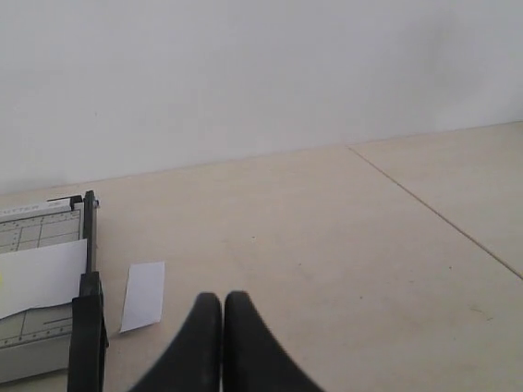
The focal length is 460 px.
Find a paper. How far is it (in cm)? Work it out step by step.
Location: (144, 298)
Edges: (126, 295), (162, 300)
Size in the image = √((162 - 126)² + (300 - 295)²) = 36 px
Physical size ≈ 3.7 cm
Depth = focal length · physical size / size in the image = 460 · 3.7 / 36 = 47.3 cm
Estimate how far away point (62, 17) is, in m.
0.565
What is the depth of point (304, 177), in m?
0.650
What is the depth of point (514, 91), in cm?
76.1
